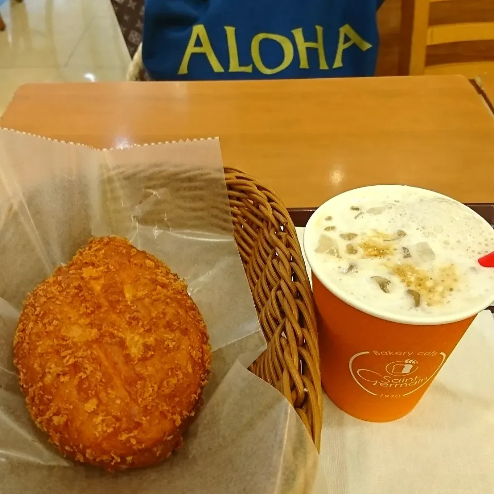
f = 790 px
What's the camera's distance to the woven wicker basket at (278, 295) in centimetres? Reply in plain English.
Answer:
The woven wicker basket at (278, 295) appears at a camera distance of 39.9 cm.
